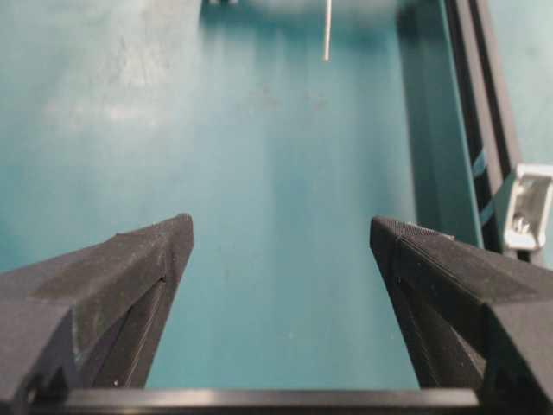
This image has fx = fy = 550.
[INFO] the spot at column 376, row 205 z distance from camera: 30.8 centimetres
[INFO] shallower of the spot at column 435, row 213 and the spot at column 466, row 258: The spot at column 466, row 258
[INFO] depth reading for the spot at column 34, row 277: 11.1 centimetres
